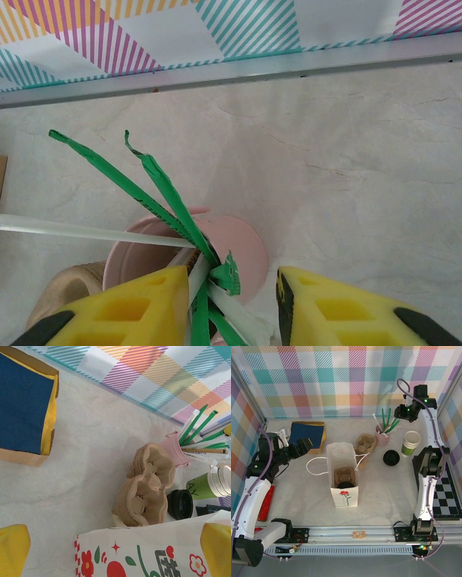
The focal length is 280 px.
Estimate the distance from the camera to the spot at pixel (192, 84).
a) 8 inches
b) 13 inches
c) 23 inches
b
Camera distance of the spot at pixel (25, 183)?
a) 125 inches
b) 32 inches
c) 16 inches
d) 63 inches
c
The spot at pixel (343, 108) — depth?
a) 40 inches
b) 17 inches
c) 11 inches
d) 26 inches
c
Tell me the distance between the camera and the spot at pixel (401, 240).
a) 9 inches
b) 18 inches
a
